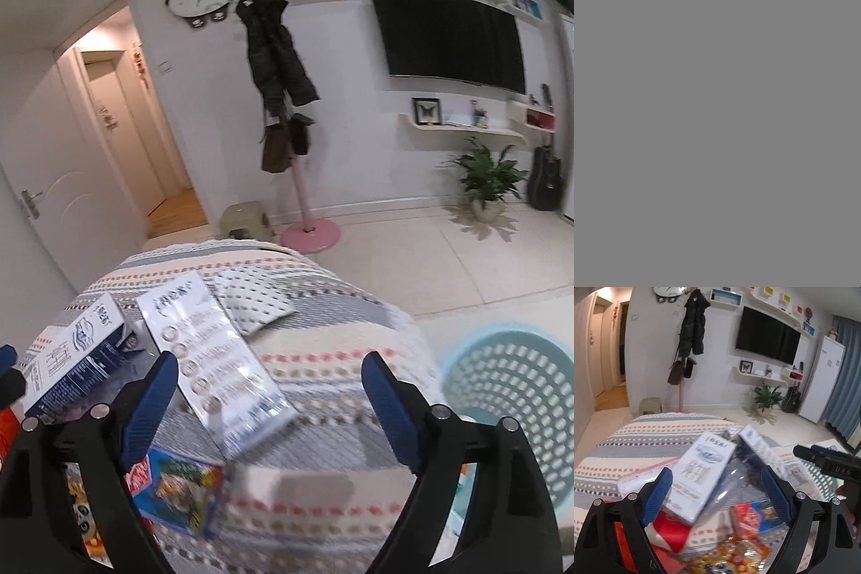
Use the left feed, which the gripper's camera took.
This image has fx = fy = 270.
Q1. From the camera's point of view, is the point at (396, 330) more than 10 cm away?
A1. Yep.

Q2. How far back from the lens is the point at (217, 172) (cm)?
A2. 161.7 cm.

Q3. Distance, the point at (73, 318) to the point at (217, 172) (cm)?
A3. 152.5 cm.

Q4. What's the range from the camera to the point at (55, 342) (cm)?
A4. 17.0 cm.

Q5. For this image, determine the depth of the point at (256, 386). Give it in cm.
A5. 15.8 cm.

